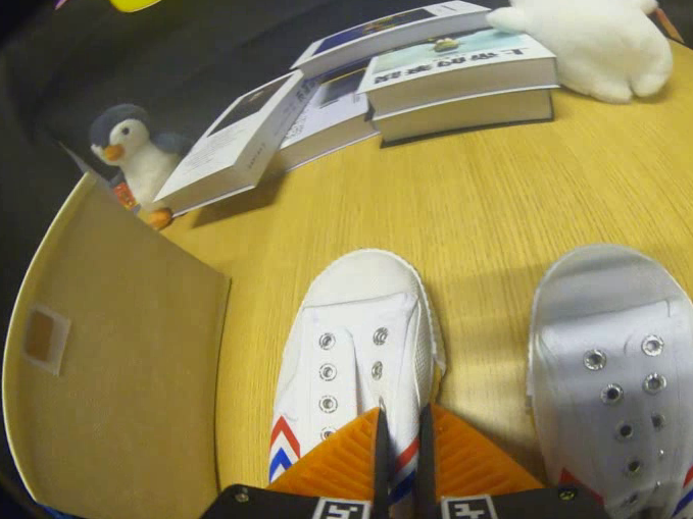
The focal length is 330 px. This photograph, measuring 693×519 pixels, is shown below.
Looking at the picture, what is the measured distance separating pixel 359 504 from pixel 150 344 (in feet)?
0.65

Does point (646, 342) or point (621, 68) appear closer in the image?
point (646, 342)

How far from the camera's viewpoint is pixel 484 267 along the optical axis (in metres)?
0.19

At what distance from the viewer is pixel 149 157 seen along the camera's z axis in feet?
1.33

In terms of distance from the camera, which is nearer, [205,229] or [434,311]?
[434,311]

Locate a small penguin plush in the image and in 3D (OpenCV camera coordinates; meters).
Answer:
(135, 156), at (-0.310, -0.171, 0.389)

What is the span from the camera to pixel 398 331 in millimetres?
145

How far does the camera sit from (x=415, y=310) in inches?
5.83

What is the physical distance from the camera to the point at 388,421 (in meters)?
0.12

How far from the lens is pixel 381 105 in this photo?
26.1 cm

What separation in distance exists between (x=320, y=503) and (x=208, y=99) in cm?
83.2

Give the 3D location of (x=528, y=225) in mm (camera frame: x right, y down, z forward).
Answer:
(113, -26, 188)

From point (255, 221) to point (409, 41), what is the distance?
28.4 cm

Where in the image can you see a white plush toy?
(594,29)

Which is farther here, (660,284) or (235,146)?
(235,146)

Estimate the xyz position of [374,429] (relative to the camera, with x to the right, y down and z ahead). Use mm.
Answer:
(8, 75, 114)

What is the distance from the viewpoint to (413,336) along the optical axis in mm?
140

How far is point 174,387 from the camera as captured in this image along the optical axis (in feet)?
0.67

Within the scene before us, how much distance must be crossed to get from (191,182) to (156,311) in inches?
7.13
